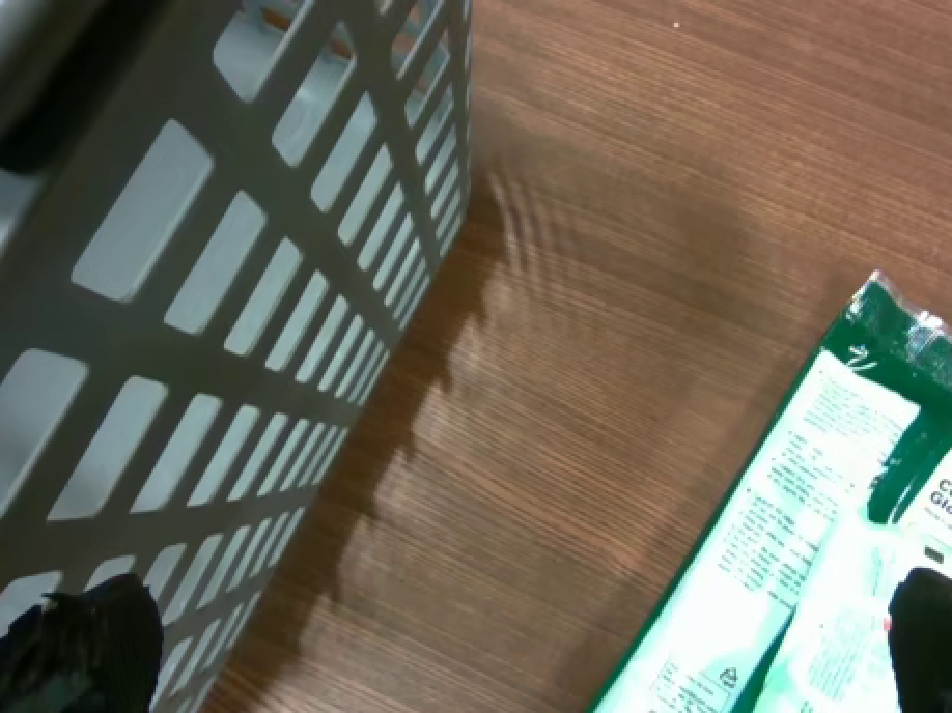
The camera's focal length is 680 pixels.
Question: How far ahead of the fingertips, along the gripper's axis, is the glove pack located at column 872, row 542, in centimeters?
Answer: 15

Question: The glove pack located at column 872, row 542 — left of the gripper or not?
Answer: no

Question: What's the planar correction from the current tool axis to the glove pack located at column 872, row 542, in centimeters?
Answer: right by 14 / down by 11

